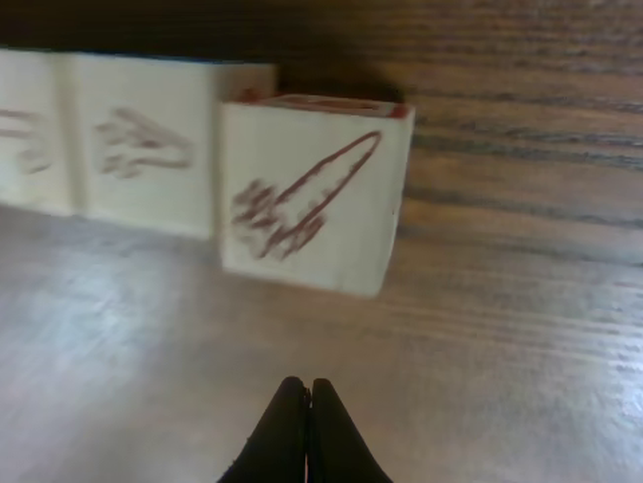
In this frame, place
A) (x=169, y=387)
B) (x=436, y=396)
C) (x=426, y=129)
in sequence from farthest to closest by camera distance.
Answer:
(x=169, y=387)
(x=436, y=396)
(x=426, y=129)

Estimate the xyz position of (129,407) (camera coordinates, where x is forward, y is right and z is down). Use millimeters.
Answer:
(148, -67, 58)

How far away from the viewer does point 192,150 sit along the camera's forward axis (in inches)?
2.93

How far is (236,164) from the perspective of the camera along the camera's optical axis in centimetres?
7.4

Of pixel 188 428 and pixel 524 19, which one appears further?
pixel 188 428

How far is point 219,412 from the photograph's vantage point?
0.139 meters

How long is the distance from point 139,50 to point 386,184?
7.1 centimetres

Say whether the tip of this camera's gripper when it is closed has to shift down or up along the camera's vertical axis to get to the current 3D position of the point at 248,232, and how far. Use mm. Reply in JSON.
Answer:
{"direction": "up", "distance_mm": 36}

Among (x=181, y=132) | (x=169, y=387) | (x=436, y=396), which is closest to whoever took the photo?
(x=181, y=132)

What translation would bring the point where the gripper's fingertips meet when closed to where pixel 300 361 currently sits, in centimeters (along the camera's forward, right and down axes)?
(2.9, -0.2, 0.0)

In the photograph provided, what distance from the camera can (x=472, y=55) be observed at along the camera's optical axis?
87 mm

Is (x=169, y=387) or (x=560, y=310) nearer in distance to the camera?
(x=560, y=310)

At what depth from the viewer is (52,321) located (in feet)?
0.463

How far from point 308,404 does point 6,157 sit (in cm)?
7.7

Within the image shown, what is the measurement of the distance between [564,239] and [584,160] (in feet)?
0.056

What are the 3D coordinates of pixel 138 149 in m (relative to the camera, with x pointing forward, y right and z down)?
(0.076, -0.033, -0.016)

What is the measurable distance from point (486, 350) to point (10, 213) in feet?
0.468

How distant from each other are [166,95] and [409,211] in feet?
0.189

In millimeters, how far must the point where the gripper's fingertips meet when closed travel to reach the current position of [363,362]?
29

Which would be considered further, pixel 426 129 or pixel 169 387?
pixel 169 387

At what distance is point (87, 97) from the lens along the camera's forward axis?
7.5 cm

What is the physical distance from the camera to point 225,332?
0.414ft

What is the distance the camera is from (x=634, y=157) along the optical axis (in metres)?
0.087

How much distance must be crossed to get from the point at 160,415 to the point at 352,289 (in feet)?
0.339

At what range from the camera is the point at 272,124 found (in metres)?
0.071

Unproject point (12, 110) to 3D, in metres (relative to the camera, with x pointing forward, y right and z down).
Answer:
(0.079, -0.058, -0.025)

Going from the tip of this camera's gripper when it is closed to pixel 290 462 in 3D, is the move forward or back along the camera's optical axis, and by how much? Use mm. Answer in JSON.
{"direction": "back", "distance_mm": 35}
